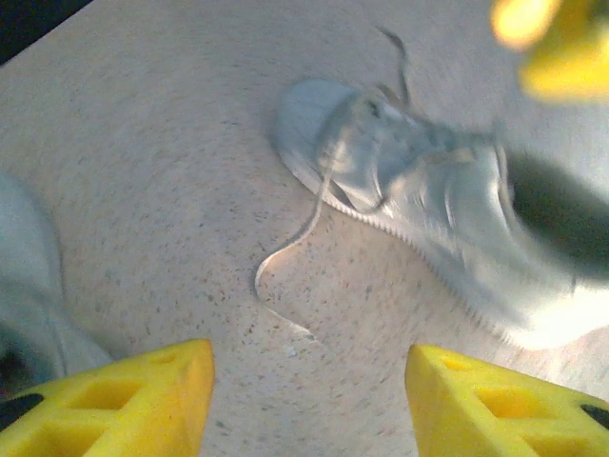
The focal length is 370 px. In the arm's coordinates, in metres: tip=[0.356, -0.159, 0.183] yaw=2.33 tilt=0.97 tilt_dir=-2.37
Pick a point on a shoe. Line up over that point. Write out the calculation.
Shoe: at (520, 249)
Where the gripper would land: (314, 404)
Offset right in the picture ≈ 0.111 m
Offset up in the picture ≈ 0.070 m
Picture right, in the arm's axes = (cos(yaw), sin(yaw)) = (cos(2.33), sin(2.33)) = (-0.688, 0.725)
Picture up, in the arm's axes = (-sin(yaw), cos(yaw)) = (-0.725, -0.688)
Move = offset right * picture right + offset up * picture up = 0.111 * (-0.688, 0.725) + 0.070 * (-0.725, -0.688) = (-0.127, 0.032) m
New position = tip + move = (0.356, -0.159) + (-0.127, 0.032) = (0.229, -0.127) m
Length of the move = sqrt((-0.127)^2 + 0.032^2) = 0.131 m
Lined up to begin with (within 0.02 m)? 0.131 >= 0.02, so no
